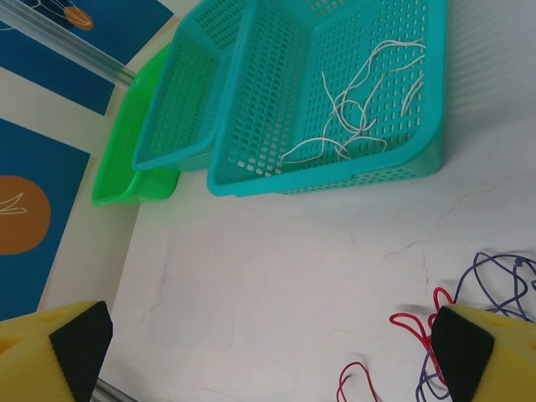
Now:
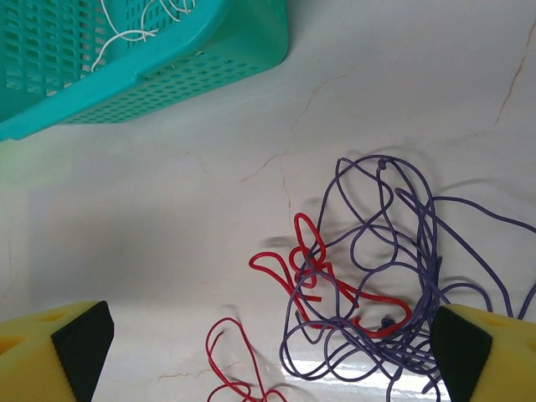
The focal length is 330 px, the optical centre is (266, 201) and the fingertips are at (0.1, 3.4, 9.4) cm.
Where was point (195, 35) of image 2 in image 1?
[404, 159]
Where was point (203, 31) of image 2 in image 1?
[410, 157]
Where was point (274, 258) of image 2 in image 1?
[412, 319]
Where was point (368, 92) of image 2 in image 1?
[508, 206]
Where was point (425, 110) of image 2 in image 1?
out of view
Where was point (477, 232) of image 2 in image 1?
out of view
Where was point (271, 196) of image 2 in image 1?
[411, 271]
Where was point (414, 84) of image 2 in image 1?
out of view
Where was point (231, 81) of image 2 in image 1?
[389, 181]
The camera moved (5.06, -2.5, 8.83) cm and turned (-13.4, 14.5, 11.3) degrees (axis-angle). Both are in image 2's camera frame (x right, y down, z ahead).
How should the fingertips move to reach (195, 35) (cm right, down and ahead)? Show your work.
Same point in image 1: (404, 159)
Lens distortion: small
Corrected for the turn = (404, 159) rotated by (13.4, -14.5, -11.3) degrees = (301, 64)
Shift in x = 301 - 195 = 106 px
Pixels from centre = 301 - 266 = 35 px
Depth = (focal length * move right - pixels from centre * move ahead) / shift = (330 * 5.06 - 35 * 8.83) / 106 = (1669.8 - 309.05) / 106 = 1360.75 / 106 = 12.8 cm
Right of the camera = (x - centre x) * depth / focal length = (195 - 266) * 12.8 / 330 = -2.8 cm
Down from the camera = (y - centre y) * depth / focal length = (35 - 201) * 12.8 / 330 = -6.4 cm
From the fingertips = (right, down, depth) - fingertips = (-2.8, -6.4, 12.8) - (0.1, 3.4, 9.4) = (-2.9, -9.8, 3.4) cm
Between the fingers? no
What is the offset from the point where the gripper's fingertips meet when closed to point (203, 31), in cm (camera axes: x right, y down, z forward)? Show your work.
Same point in image 1: (410, 157)
Lens distortion: small
Corrected for the turn = (410, 157) rotated by (13.4, -14.5, -11.3) degrees = (306, 61)
Shift in x = 306 - 203 = 103 px
Pixels from centre = 306 - 266 = 40 px
Depth = (focal length * move right - pixels from centre * move ahead) / shift = (330 * 5.06 - 40 * 8.83) / 103 = (1669.8 - 353.2) / 103 = 1316.6 / 103 = 12.8 cm
Right of the camera = (x - centre x) * depth / focal length = (203 - 266) * 12.8 / 330 = -2.4 cm
Down from the camera = (y - centre y) * depth / focal length = (31 - 201) * 12.8 / 330 = -6.6 cm
From the fingertips = (right, down, depth) - fingertips = (-2.4, -6.6, 12.8) - (0.1, 3.4, 9.4) = (-2.5, -10.0, 3.4) cm
Between the fingers? no
